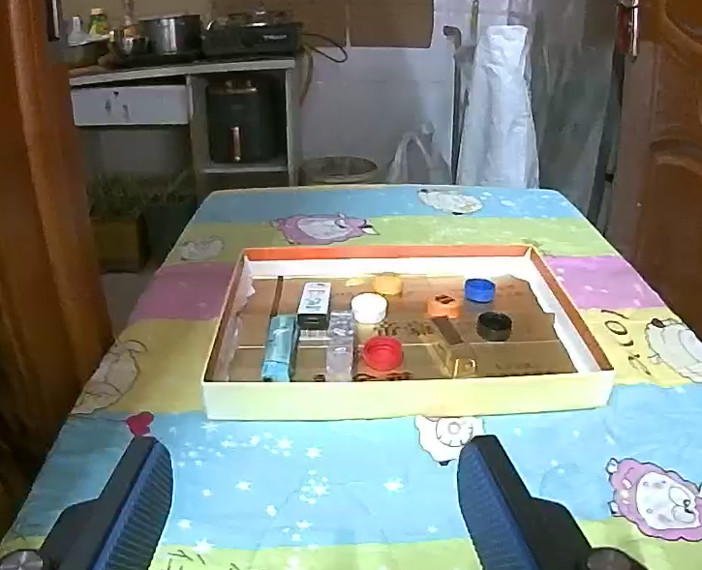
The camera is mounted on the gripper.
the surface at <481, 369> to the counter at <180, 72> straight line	159.1 centimeters
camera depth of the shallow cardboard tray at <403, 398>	39.9 centimeters
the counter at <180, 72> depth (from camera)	172.1 centimeters
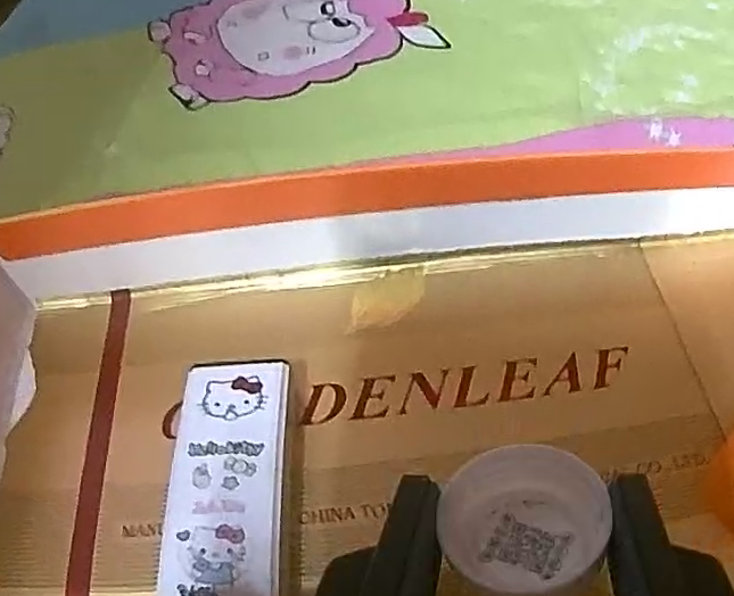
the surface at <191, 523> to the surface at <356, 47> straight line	20.4 centimeters
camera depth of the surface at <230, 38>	28.5 centimeters
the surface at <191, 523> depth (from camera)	12.9 centimeters
